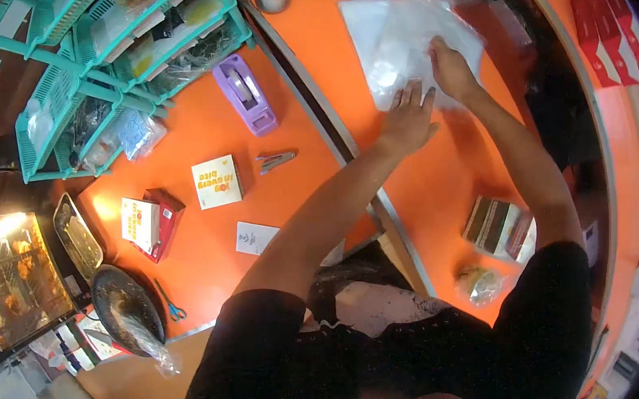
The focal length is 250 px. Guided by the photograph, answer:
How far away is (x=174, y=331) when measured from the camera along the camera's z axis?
63.0 centimetres

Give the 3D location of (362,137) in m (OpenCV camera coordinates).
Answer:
(0.088, -0.126, 0.493)

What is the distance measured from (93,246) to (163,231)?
0.452 m

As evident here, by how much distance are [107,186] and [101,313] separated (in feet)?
1.599

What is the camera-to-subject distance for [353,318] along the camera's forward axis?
0.303 m

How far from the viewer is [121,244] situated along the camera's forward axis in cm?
64.4

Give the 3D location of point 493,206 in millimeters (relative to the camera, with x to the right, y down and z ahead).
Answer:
(386, 17, 449)

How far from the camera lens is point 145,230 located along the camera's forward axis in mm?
487

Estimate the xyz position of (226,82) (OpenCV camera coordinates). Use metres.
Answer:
(-0.208, -0.267, 0.491)

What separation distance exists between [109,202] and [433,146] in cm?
100.7

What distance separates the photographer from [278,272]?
27.5 centimetres

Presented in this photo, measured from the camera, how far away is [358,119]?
483mm

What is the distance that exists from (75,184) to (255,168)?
77.8 centimetres

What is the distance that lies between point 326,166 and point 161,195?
0.437m

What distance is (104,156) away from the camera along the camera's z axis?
506 mm

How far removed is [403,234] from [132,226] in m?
0.659

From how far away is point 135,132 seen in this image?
49.3cm

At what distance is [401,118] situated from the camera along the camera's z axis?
1.320ft
